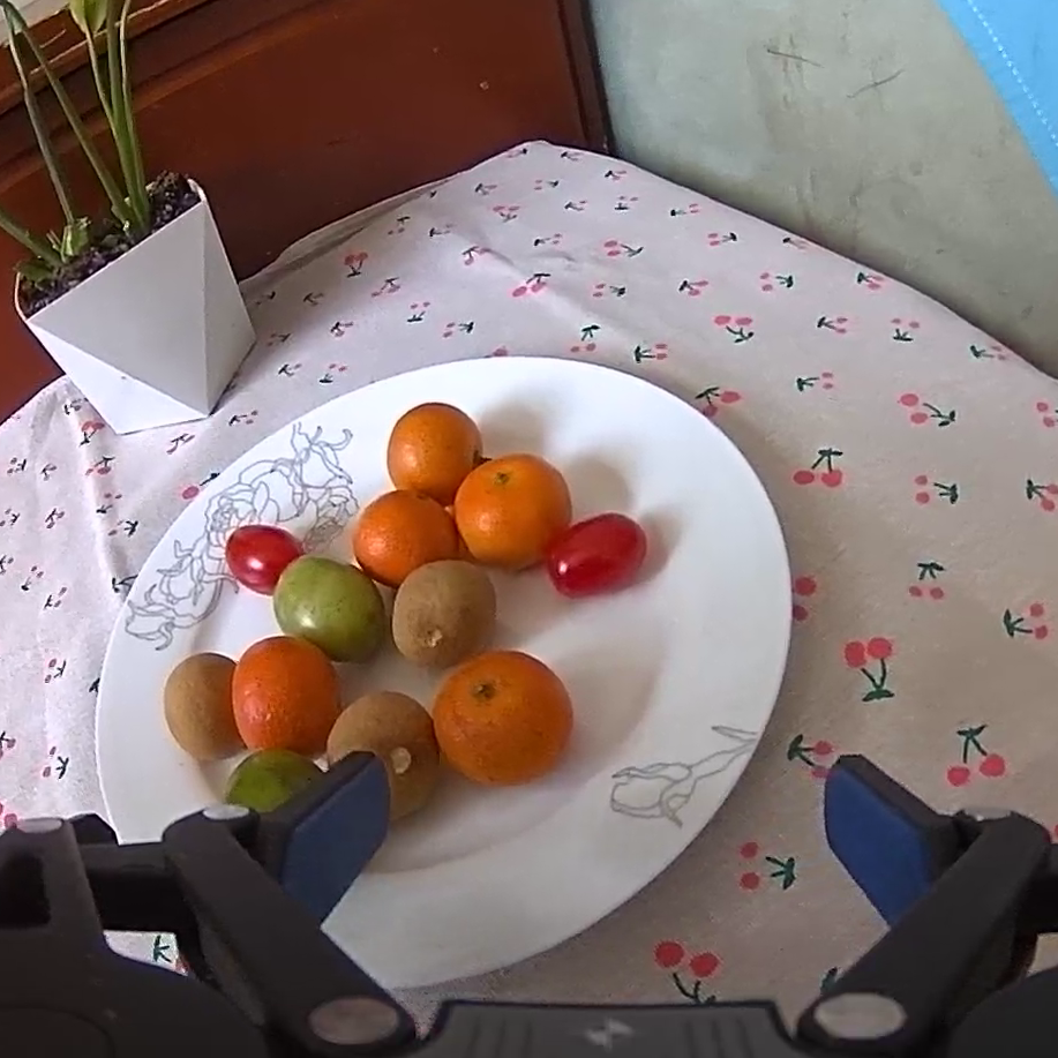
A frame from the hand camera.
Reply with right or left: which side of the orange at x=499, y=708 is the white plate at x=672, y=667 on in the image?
right
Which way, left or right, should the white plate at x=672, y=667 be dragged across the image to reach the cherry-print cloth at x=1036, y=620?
right
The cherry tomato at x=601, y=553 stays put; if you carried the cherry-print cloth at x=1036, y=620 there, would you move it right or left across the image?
left
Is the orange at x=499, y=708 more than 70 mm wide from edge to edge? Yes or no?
no
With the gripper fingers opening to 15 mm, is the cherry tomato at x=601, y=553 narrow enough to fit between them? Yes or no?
no
